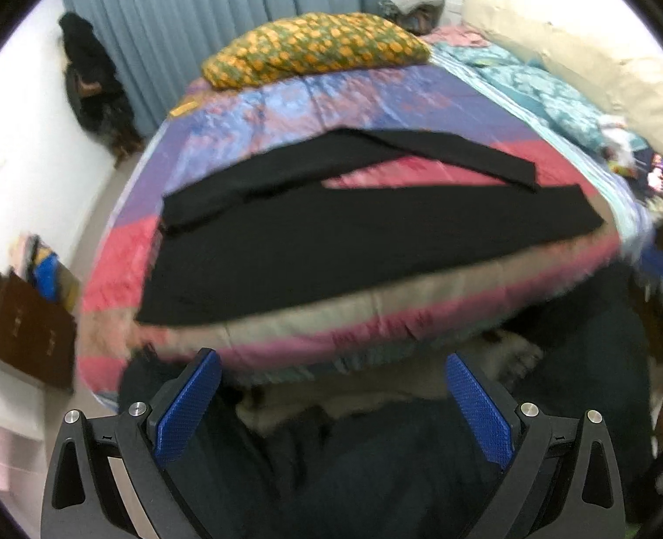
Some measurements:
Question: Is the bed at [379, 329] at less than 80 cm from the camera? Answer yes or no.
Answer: Yes

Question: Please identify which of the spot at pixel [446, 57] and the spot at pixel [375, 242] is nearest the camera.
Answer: spot at pixel [375, 242]

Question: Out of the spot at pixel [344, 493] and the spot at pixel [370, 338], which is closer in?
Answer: spot at pixel [344, 493]

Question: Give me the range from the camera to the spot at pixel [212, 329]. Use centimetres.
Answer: 35.5

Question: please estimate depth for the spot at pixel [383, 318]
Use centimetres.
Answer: 35.8

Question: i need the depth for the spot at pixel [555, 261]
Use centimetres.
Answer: 36.0

